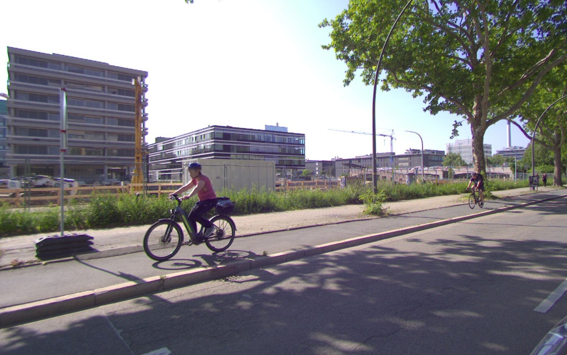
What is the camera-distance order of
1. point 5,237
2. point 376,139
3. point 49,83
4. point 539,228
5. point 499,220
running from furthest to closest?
point 49,83 > point 376,139 > point 499,220 > point 539,228 > point 5,237

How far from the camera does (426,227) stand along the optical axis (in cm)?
1031

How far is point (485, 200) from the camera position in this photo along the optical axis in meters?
19.0

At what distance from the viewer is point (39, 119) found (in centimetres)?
7322

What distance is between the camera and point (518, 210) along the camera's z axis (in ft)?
49.0

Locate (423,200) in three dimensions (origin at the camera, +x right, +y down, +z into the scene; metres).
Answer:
(8.15, 1.27, 18.97)

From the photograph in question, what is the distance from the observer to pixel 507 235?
8468 mm

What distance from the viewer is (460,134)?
2261 centimetres

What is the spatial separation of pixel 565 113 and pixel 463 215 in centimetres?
3547

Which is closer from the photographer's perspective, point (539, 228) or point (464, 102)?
point (539, 228)

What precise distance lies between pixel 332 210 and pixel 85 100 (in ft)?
271

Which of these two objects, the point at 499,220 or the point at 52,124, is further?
the point at 52,124

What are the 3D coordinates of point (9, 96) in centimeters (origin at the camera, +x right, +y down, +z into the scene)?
(-5623, -1608, 6950)

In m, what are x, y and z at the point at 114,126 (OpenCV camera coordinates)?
(-40.38, -11.90, 80.57)

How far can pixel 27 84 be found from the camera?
7076cm

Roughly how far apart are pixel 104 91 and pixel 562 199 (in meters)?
87.2

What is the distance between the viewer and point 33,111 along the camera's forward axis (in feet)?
238

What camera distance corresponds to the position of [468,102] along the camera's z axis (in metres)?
20.0

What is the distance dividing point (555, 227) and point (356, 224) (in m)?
5.79

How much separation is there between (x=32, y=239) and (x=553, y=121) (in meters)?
50.1

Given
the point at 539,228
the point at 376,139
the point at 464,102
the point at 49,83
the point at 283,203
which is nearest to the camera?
the point at 539,228

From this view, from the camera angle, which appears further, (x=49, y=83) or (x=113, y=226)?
(x=49, y=83)

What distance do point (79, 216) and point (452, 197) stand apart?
19768 millimetres
